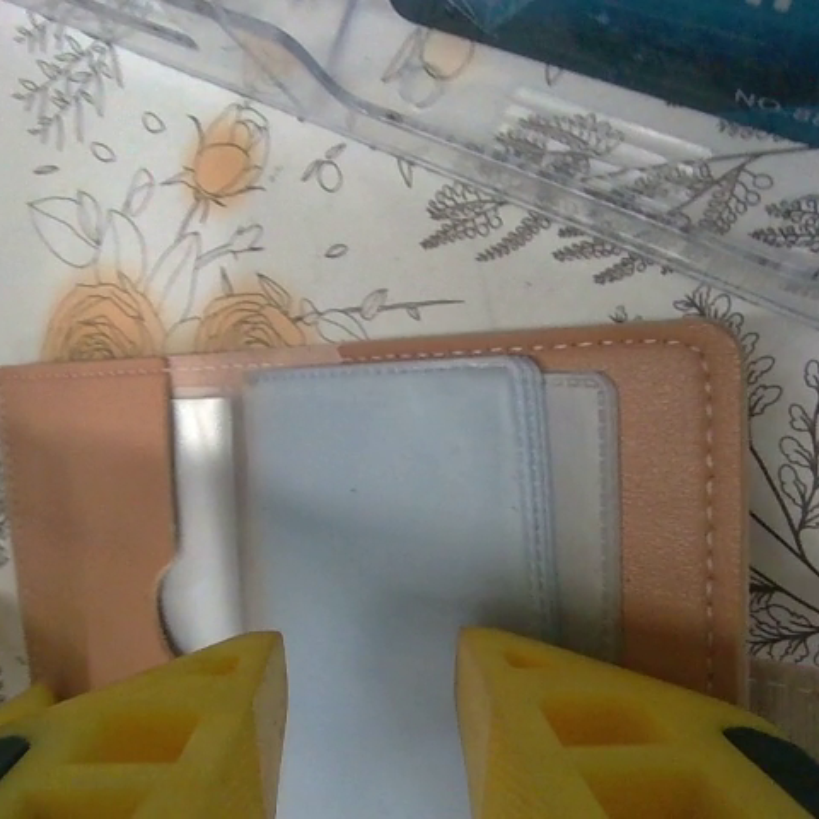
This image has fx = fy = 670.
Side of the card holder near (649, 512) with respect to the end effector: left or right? right
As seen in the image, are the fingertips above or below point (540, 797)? above
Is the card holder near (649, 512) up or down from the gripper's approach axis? up
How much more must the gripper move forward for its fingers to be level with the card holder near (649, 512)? 0.6 centimetres
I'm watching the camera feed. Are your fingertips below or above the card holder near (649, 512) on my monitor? below
